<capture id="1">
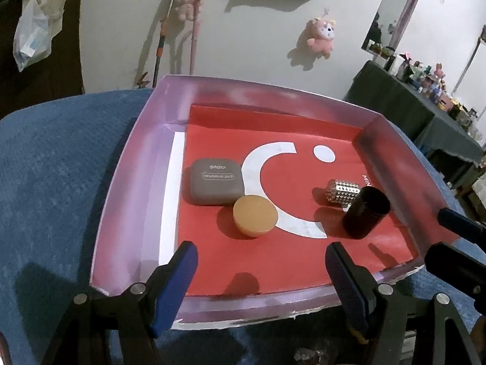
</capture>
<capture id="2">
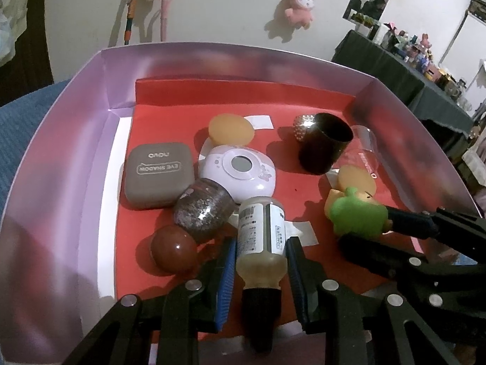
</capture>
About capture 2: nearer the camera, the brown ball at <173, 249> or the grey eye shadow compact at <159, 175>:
the brown ball
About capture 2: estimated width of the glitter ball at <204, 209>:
3.0 centimeters
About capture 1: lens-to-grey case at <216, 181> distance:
19.1 centimeters
